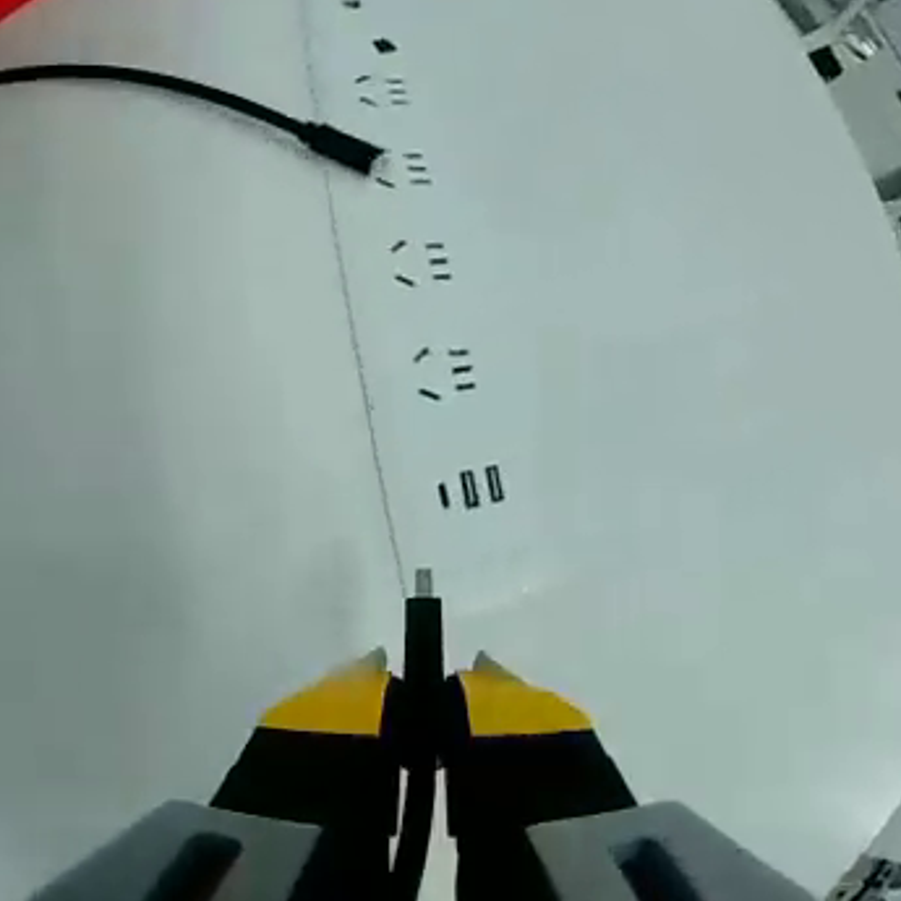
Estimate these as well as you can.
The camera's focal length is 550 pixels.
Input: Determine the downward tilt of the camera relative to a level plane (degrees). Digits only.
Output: 66
